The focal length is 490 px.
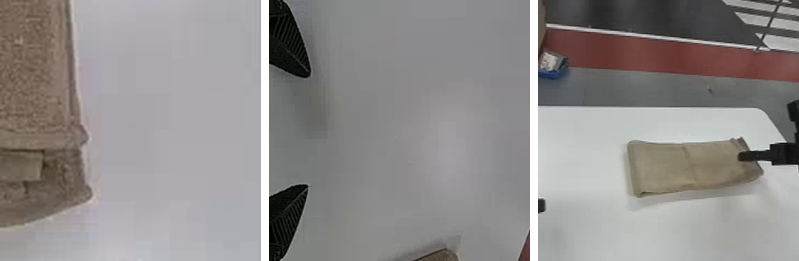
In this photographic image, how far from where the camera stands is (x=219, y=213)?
33.4cm

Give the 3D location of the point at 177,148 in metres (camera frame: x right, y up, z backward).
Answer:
(0.029, -0.011, -0.323)

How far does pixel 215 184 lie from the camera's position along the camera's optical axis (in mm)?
336

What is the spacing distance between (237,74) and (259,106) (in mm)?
30

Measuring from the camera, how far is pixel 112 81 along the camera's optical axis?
301 millimetres

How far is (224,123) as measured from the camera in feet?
1.151

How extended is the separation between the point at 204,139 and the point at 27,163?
0.139m

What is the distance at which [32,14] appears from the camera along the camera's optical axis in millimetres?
260

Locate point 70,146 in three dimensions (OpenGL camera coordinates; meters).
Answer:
(-0.032, -0.008, -0.250)

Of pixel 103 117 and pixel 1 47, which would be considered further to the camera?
pixel 103 117

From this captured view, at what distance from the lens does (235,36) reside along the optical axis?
1.225 ft

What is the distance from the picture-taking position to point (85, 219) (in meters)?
0.275

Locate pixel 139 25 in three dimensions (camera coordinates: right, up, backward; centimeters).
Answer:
(0.5, 7.0, -32.2)

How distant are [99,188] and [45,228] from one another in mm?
41

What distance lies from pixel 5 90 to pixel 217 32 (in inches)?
7.22

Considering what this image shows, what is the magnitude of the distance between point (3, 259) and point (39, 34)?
121 millimetres

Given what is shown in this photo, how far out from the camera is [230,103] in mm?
358

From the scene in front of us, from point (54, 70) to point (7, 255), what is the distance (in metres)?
0.101

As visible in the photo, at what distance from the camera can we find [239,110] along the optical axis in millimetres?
362
